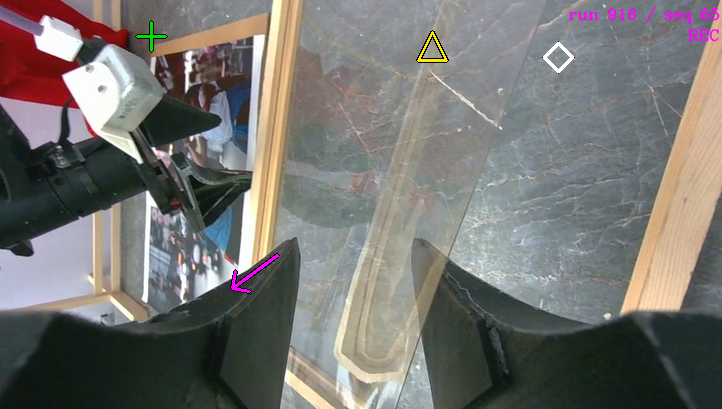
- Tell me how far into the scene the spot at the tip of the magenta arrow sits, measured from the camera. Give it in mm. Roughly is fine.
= 93
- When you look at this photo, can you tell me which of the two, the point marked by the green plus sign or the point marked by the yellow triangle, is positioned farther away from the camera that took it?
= point marked by the green plus sign
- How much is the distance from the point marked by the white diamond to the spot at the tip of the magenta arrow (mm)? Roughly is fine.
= 212
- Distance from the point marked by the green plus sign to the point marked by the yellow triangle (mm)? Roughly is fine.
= 515
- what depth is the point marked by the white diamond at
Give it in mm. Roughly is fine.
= 207
